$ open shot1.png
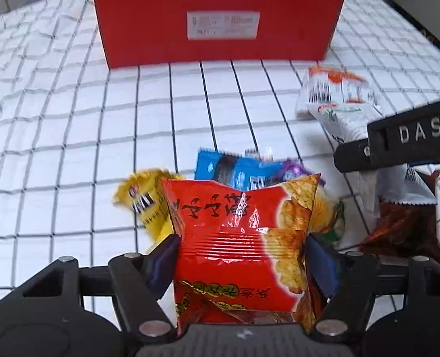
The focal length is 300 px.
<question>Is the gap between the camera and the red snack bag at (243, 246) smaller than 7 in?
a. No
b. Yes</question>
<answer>b.</answer>
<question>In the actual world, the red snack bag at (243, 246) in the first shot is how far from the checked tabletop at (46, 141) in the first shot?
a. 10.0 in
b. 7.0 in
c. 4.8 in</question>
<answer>a.</answer>
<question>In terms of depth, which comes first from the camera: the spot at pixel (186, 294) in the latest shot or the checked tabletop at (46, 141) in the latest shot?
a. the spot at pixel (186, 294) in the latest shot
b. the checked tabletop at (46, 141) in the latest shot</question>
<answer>a.</answer>
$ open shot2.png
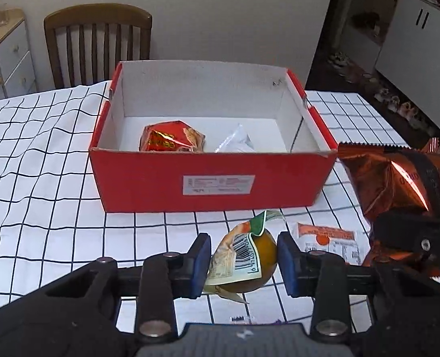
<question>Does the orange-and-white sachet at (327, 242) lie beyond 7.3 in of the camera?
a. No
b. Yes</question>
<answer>b.</answer>
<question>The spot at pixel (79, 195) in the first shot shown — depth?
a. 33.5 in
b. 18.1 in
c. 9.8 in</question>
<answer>c.</answer>
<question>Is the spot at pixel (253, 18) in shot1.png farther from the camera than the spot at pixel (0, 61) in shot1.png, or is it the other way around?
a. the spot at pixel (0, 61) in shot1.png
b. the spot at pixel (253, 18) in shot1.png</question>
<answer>a.</answer>
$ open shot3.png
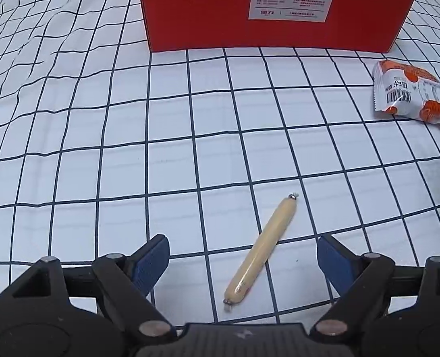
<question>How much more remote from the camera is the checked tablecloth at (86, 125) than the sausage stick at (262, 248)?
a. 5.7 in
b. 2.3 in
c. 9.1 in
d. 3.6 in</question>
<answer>b.</answer>
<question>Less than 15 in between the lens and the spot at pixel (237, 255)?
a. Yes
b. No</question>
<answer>a.</answer>
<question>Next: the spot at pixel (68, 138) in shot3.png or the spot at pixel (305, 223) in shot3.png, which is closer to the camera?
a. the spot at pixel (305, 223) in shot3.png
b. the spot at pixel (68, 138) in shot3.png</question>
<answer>a.</answer>
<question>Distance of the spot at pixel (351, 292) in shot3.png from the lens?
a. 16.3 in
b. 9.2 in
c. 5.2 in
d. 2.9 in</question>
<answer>d.</answer>
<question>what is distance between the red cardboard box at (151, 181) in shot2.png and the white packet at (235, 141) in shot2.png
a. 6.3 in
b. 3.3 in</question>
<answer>a.</answer>
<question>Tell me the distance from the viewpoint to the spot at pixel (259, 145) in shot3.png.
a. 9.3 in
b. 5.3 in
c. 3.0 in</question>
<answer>a.</answer>
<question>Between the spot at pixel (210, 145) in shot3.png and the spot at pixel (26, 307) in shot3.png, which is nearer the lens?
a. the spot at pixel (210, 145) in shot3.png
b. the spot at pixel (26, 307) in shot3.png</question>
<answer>b.</answer>
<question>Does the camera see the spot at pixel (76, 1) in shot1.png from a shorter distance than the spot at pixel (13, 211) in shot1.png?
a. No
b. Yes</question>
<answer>a.</answer>
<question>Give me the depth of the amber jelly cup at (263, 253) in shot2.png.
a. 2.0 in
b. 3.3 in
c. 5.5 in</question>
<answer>c.</answer>
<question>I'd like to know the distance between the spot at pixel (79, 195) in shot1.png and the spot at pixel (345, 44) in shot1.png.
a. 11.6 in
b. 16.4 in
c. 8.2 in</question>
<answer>b.</answer>
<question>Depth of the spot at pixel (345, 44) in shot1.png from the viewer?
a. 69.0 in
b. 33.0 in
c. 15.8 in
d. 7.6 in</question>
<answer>c.</answer>
